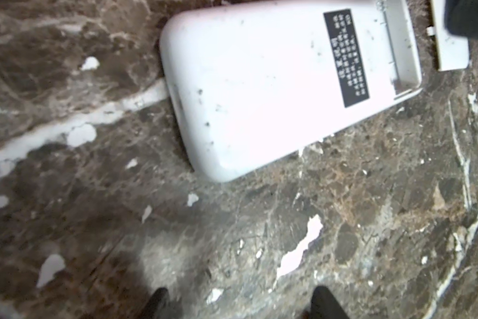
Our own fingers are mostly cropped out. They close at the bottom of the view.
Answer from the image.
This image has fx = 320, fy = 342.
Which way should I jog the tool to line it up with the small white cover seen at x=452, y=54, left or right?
Right

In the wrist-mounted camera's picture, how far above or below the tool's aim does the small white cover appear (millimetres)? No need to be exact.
32 mm up

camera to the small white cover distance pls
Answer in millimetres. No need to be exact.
207 mm

